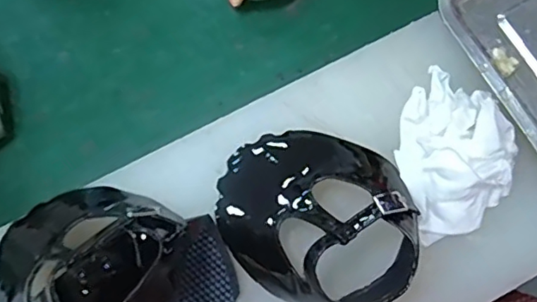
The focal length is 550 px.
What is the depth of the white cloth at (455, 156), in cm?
46.2
